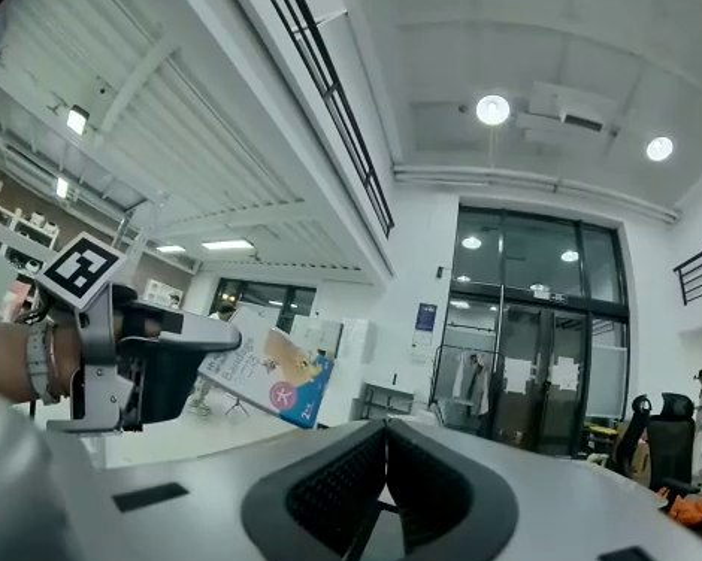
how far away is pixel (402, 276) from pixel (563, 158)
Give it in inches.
~163.5 inches
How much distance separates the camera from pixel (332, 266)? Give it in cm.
~429.6 centimetres
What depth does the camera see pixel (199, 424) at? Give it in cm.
~236.7 centimetres
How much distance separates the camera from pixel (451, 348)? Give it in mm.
~3167 millimetres
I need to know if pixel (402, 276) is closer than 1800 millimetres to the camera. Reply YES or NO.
NO
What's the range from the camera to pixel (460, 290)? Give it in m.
~3.551 metres
